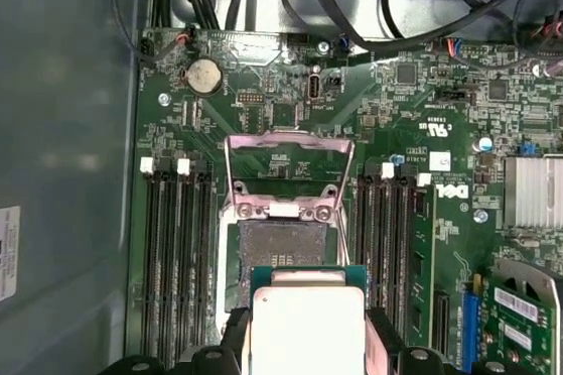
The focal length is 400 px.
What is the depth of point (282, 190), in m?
0.242
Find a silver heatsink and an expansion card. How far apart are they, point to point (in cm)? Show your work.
Silver heatsink: pixel (545, 192), depth ~ 23.5 cm
Expansion card: pixel (528, 324), depth ~ 18.7 cm
Gap in the image plane ~ 7.0 cm
Depth gap = 23.5 - 18.7 = 4.8 cm
Distance = sqrt(gap in the image plane**2 + depth gap**2) = sqrt(7.0**2 + 4.8**2) = 8.5 cm
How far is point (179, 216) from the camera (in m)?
0.236
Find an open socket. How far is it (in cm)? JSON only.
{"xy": [278, 248], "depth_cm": 23.7}
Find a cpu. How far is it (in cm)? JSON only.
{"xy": [306, 328], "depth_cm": 15.0}
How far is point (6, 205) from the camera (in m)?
0.129
